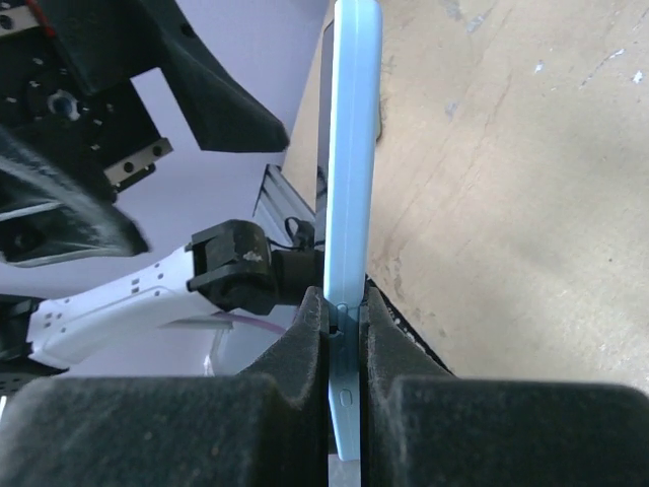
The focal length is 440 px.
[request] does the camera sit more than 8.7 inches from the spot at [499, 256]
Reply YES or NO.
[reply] YES.
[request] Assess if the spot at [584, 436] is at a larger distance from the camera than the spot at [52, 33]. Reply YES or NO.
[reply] NO.
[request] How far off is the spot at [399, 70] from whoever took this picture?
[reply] 17.4 inches.
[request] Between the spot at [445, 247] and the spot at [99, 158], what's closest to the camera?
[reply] The spot at [99, 158].
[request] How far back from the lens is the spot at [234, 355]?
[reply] 31.2 inches.
